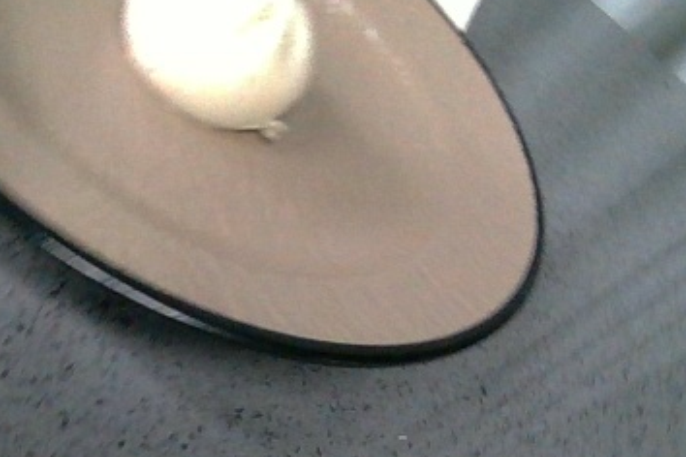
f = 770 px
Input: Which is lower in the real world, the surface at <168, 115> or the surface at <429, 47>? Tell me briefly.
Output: It's the surface at <168, 115>.
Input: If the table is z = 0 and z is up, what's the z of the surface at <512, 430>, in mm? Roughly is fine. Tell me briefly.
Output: Its height is 0 mm.
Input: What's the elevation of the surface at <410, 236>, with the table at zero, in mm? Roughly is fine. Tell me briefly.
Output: It's 34 mm up.
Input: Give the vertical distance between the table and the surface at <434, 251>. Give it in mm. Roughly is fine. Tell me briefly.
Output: Its height is 40 mm.
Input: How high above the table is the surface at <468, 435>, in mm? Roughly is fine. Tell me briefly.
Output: It's 0 mm up.
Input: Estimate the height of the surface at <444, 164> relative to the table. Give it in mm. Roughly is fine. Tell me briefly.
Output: Its height is 38 mm.
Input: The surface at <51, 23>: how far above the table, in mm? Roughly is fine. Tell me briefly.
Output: It's 23 mm up.
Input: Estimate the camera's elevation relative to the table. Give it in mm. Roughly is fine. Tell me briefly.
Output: The camera is at 163 mm.
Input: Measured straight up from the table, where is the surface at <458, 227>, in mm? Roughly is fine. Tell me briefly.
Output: Its height is 41 mm.
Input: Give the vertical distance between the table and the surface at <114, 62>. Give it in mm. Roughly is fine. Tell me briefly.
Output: Its height is 22 mm.
